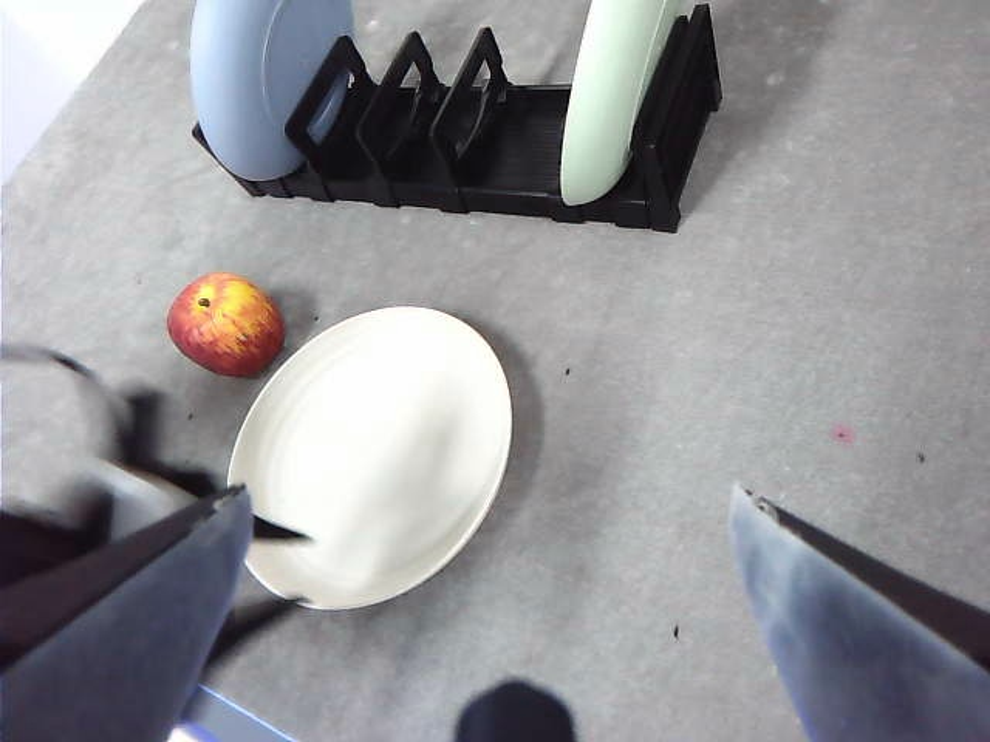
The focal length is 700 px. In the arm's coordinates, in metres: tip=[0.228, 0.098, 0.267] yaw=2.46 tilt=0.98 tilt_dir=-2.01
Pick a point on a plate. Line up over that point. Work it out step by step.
Plate: at (373, 444)
Where the gripper would land: (677, 694)
Gap right in the picture ≈ -0.180 m
Gap up in the picture ≈ 0.158 m
Picture right, in the arm's axes = (cos(yaw), sin(yaw)) = (cos(2.46), sin(2.46)) = (-0.777, 0.630)
Picture up, in the arm's axes = (-sin(yaw), cos(yaw)) = (-0.630, -0.777)
Move = gap right × picture right + gap up × picture up = -0.180 × (-0.777, 0.630) + 0.158 × (-0.630, -0.777) = (0.040, -0.236) m
Target = tip + move = (0.228, 0.098) + (0.040, -0.236) = (0.268, -0.138) m
Length of the move = √(0.040² + (-0.236)²) = 0.239 m
Lined up before moving (within 0.02 m)? 0.239 ≥ 0.02, so no
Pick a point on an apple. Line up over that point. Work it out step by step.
Apple: at (225, 323)
Where the gripper would land: (677, 694)
Gap right in the picture ≈ -0.273 m
Gap up in the picture ≈ 0.237 m
Picture right, in the arm's axes = (cos(yaw), sin(yaw)) = (cos(2.46), sin(2.46)) = (-0.777, 0.630)
Picture up, in the arm's axes = (-sin(yaw), cos(yaw)) = (-0.630, -0.777)
Move = gap right × picture right + gap up × picture up = -0.273 × (-0.777, 0.630) + 0.237 × (-0.630, -0.777) = (0.063, -0.356) m
Target = tip + move = (0.228, 0.098) + (0.063, -0.356) = (0.291, -0.258) m
Length of the move = √(0.063² + (-0.356)²) = 0.362 m
Lined up before moving (within 0.02 m)? 0.362 ≥ 0.02, so no
